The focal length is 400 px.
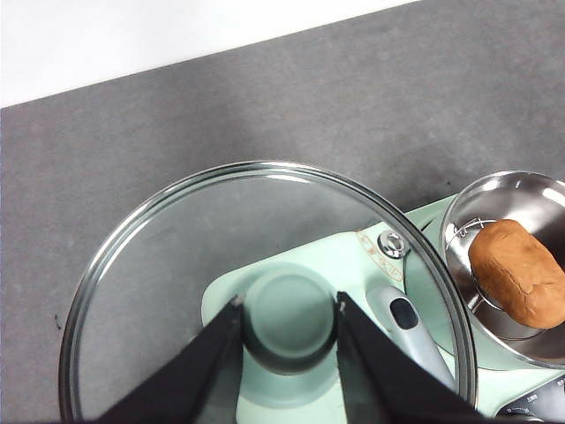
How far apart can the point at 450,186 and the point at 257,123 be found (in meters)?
0.252

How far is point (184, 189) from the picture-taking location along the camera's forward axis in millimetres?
180

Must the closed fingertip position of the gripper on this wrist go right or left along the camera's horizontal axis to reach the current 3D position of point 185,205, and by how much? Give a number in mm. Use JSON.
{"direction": "left", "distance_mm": 49}

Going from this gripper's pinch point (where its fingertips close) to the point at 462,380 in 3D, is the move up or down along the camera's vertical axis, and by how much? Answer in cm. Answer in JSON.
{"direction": "down", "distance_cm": 3.4}

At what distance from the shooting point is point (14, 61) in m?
0.439

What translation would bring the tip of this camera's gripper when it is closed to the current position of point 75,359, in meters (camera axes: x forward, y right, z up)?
(0.026, -0.080, -0.025)

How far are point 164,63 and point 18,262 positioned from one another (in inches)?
11.71

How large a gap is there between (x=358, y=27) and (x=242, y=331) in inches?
22.41

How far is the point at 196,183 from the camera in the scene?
18.2 centimetres

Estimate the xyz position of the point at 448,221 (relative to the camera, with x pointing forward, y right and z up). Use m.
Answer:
(0.317, 0.125, -0.007)

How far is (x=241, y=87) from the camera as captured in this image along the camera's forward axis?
52.8 cm

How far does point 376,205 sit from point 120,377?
5.57 inches

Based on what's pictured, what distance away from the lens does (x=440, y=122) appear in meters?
0.529

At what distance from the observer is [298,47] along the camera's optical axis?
562mm

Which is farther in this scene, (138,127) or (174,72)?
(174,72)

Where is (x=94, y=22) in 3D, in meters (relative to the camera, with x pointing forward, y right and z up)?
(0.437, -0.211, 0.206)

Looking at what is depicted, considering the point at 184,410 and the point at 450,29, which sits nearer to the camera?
the point at 184,410

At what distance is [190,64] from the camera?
1.761ft

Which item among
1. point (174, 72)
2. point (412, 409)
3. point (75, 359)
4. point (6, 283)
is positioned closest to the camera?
point (412, 409)

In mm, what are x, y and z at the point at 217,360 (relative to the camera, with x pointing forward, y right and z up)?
(88, -16, -33)

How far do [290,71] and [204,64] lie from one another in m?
0.116

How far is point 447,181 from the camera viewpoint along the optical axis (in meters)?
0.495

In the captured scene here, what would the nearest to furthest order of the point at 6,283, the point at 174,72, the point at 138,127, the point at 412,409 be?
the point at 412,409 < the point at 6,283 < the point at 138,127 < the point at 174,72

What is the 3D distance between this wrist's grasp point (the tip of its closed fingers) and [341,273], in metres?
0.210

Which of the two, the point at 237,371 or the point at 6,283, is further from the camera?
the point at 6,283

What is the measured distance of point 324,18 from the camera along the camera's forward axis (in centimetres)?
57.7

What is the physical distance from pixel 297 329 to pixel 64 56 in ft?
1.587
